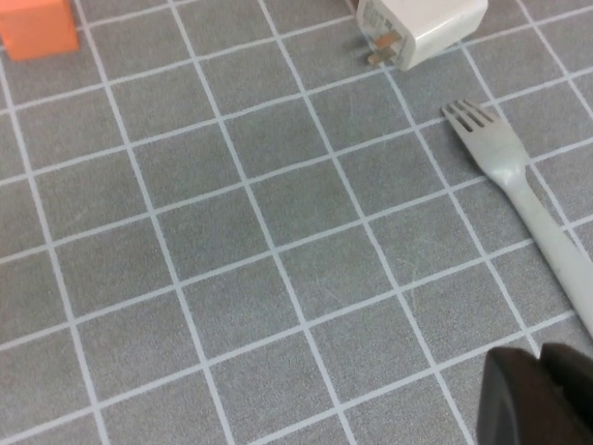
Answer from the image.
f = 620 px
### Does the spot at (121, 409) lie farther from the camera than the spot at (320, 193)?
no

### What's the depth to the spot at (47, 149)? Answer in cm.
It's roughly 31.9 centimetres from the lens.

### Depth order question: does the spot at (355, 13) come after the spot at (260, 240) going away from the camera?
yes

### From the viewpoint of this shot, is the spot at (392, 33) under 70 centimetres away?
yes

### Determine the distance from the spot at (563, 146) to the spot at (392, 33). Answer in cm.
Roughly 11.1 centimetres.

